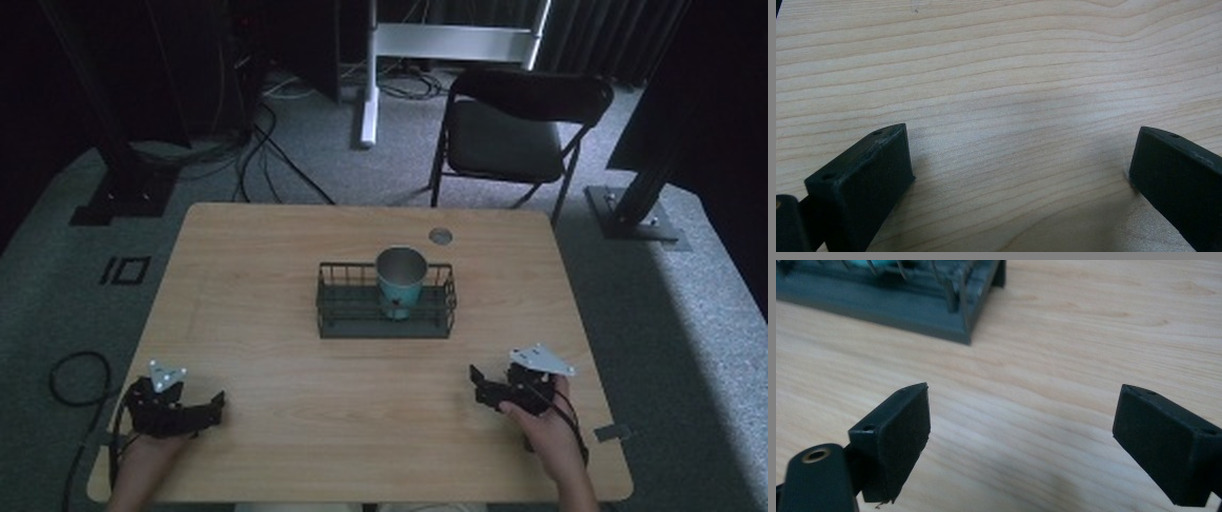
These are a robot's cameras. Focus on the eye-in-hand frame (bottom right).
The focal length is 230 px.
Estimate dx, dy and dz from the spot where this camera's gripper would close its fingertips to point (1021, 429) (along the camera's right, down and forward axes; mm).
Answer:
(6, 21, 32)

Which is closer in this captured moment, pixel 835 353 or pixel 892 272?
pixel 835 353

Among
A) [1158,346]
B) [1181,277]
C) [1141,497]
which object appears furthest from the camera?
[1181,277]

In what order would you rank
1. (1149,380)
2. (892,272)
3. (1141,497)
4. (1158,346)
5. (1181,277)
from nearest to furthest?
(1141,497) → (1149,380) → (1158,346) → (892,272) → (1181,277)

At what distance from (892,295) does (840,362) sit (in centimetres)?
7.3

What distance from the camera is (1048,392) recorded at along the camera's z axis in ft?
0.53

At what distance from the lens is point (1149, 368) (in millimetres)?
172

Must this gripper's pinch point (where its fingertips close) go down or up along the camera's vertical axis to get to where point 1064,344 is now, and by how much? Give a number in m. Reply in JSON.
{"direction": "up", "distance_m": 0.041}

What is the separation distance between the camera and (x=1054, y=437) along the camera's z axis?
0.14 meters

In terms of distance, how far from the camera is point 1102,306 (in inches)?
8.68

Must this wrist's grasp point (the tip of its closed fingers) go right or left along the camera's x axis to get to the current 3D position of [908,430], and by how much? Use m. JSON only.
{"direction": "left", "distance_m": 0.039}

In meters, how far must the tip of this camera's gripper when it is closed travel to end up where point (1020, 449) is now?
0.04

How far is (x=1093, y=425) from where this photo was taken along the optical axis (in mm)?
146

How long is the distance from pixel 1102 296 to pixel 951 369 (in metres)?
0.17

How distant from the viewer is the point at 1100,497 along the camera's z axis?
120mm

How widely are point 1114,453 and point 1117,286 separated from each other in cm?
18.9

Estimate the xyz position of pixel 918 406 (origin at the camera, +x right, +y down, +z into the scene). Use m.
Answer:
(-0.029, 0.007, 0.082)

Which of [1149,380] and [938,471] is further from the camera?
[1149,380]

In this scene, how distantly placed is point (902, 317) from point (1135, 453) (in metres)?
0.19

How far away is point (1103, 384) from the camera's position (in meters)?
0.16

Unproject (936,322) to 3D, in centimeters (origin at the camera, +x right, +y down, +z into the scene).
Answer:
(-5.1, -5.2, 18.6)

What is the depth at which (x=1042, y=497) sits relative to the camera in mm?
121

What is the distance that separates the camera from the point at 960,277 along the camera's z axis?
0.17 m

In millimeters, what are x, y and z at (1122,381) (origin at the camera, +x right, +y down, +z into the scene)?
(90, -3, 166)

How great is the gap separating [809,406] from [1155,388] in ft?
0.80

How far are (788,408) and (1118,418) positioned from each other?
204mm

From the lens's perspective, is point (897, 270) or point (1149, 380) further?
point (897, 270)
